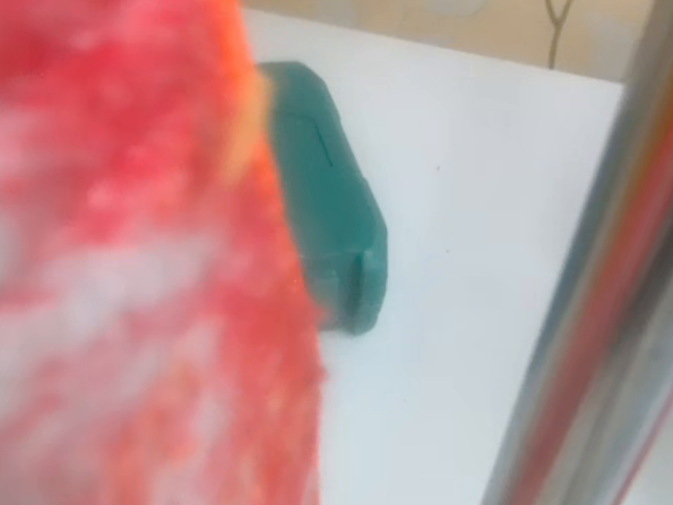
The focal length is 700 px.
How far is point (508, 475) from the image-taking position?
0.450 feet

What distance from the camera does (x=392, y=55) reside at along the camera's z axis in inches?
23.05

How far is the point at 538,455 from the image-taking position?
127 millimetres

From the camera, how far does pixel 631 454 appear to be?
0.120 m

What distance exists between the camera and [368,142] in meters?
0.494

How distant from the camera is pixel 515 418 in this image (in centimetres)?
13.1

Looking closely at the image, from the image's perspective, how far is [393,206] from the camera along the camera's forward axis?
0.448 meters

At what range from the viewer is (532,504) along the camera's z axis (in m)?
0.133

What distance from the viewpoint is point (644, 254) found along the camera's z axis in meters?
0.094
